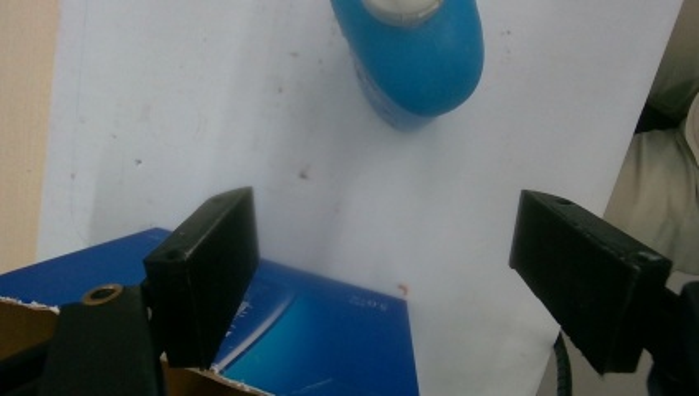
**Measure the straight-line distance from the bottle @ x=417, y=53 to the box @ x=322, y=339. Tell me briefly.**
Close to 7.0 inches.

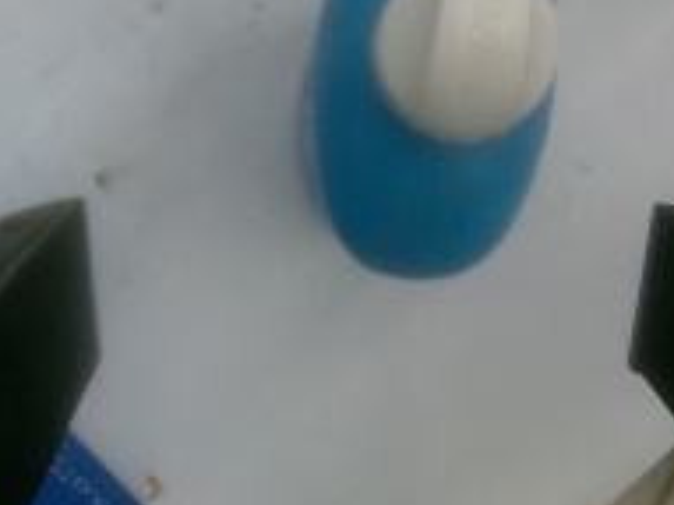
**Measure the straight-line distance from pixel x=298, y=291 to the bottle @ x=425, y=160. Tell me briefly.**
Close to 7.3 inches.

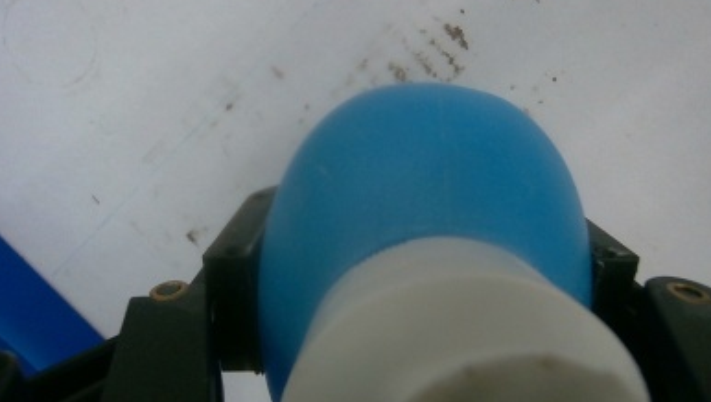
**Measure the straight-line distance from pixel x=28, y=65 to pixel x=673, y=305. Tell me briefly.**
Close to 11.5 inches.

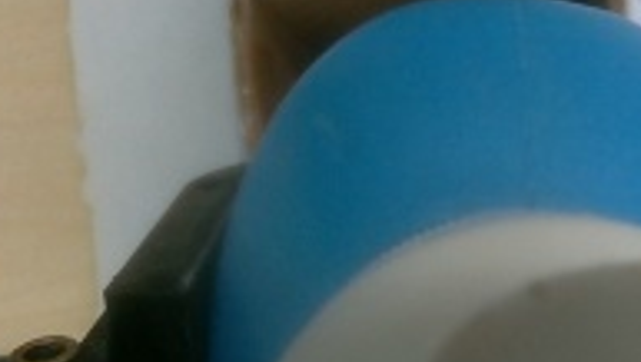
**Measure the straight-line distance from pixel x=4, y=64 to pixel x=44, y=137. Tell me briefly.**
Close to 1.7 inches.

